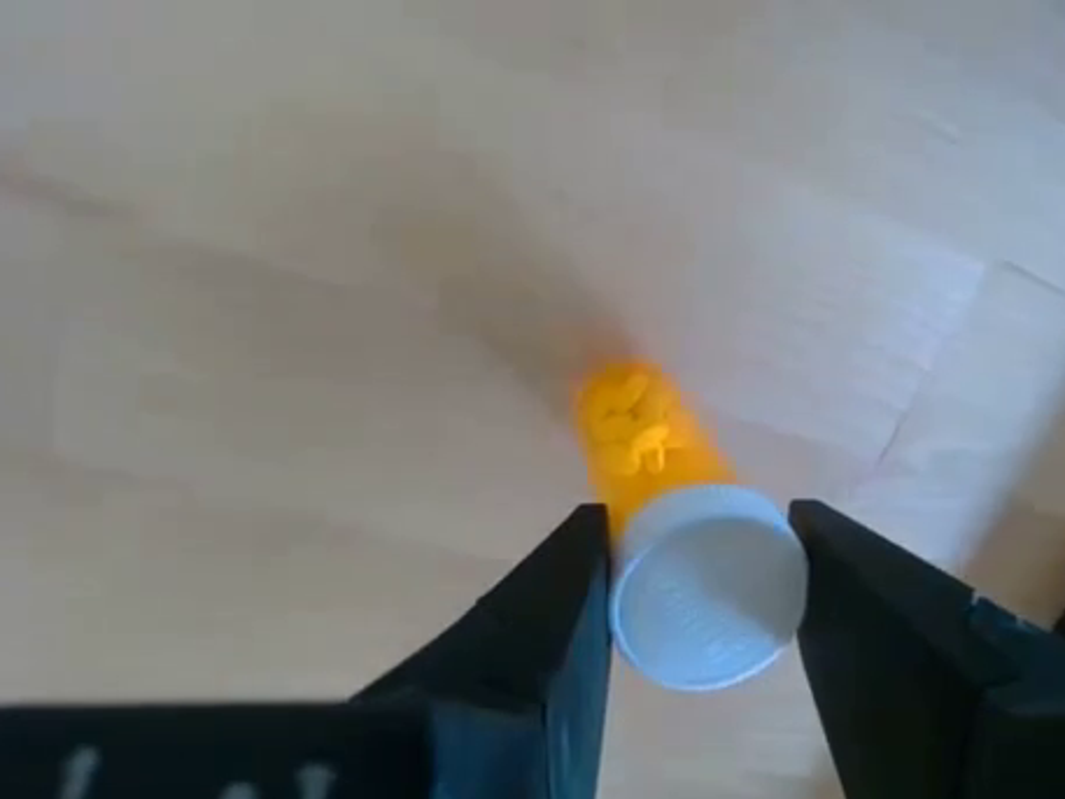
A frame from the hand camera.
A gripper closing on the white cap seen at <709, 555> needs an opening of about 23 millimeters.
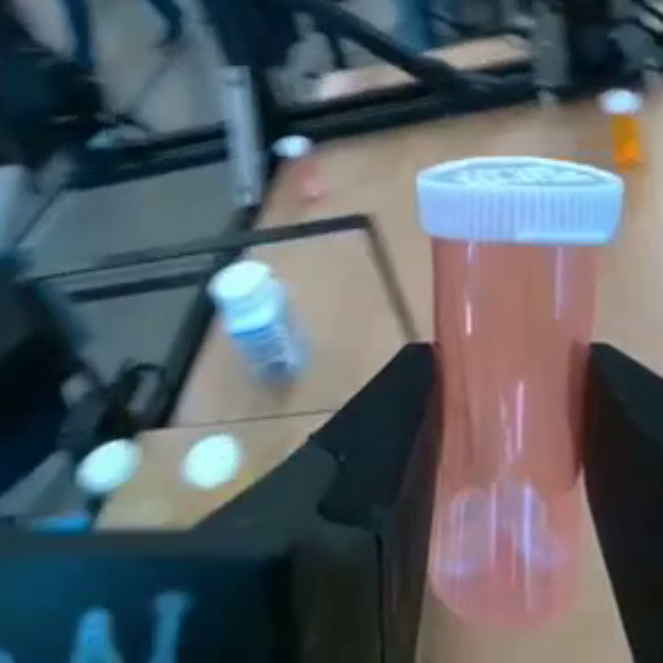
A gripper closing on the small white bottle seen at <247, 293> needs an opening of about 43 millimeters.
